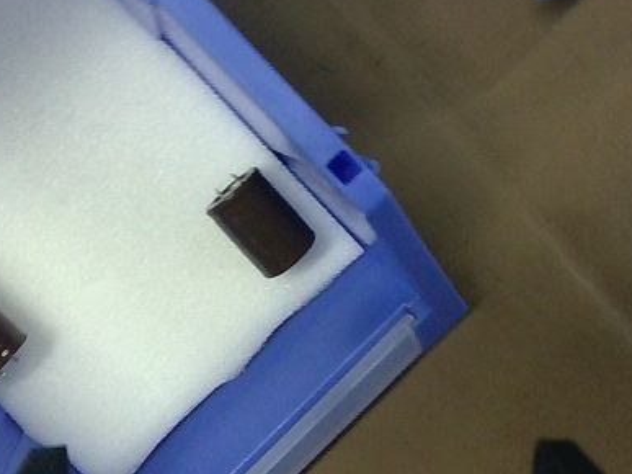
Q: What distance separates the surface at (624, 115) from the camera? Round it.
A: It's about 40 centimetres away.
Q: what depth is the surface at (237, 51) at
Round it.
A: Close to 23 centimetres.
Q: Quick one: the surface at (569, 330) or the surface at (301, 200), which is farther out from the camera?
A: I'd go with the surface at (569, 330).
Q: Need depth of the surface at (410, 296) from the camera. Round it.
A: 33 centimetres.
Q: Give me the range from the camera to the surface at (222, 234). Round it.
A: That's 35 centimetres.
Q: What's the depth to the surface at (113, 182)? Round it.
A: 34 centimetres.
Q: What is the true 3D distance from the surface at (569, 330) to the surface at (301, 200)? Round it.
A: About 17 centimetres.
